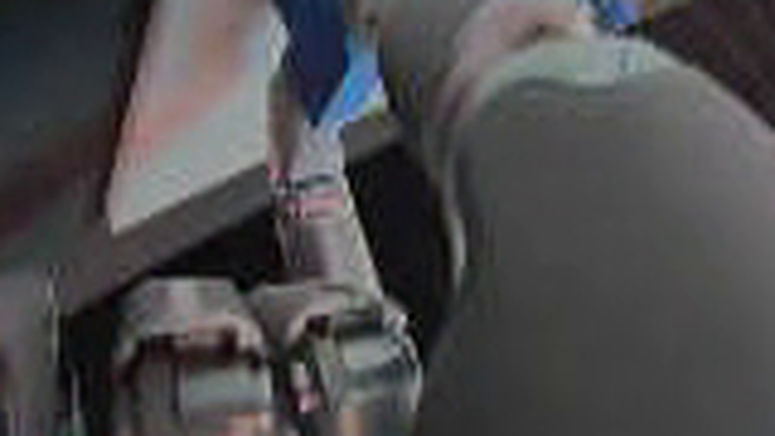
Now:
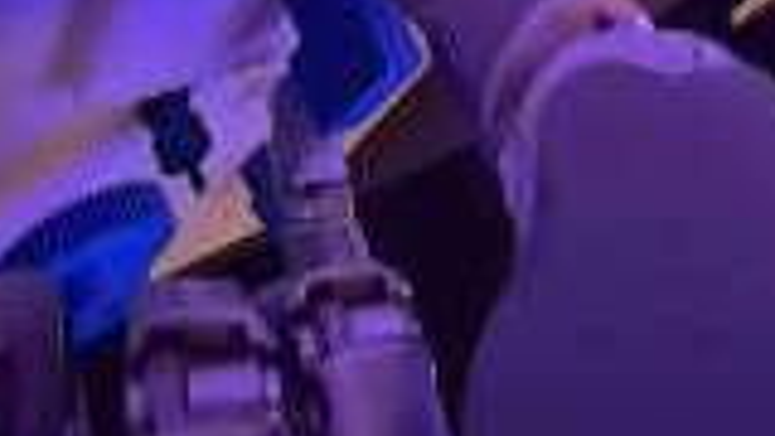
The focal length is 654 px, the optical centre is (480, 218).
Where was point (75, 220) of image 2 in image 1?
out of view
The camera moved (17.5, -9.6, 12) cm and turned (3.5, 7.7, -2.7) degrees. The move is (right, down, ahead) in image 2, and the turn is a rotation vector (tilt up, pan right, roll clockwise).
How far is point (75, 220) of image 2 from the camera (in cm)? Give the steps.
In image 1: out of view, so can't triangulate
Estimated depth ≈ 15.4 cm
